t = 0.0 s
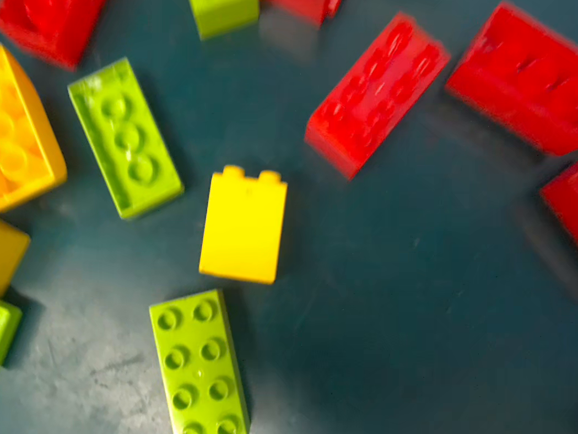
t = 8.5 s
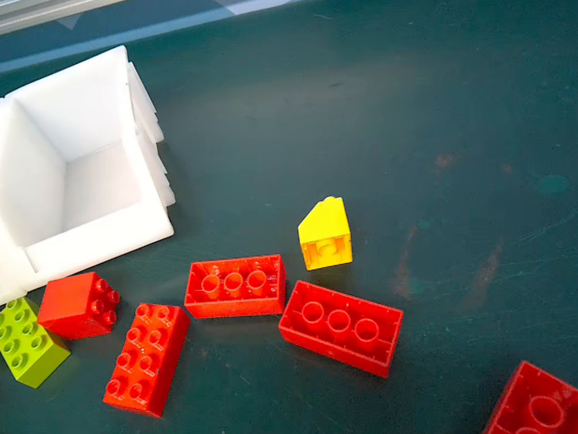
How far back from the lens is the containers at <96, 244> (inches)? Approximately 11.0 in.
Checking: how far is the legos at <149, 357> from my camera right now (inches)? About 9.1 in from the camera.
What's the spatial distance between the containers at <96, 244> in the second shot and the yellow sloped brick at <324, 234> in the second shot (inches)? About 6.7 in.
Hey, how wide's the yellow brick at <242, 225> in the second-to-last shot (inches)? Around 1.3 in across.
